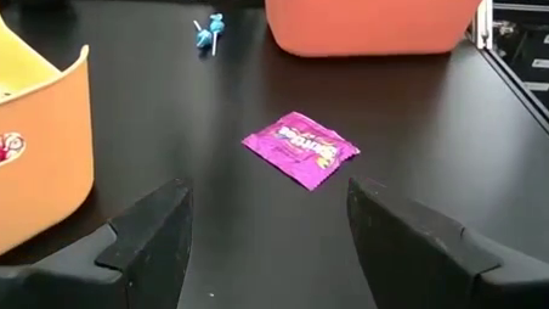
In 3D, how far are the fingertips from the overlapping magenta packet at 303,147?
25.1 cm
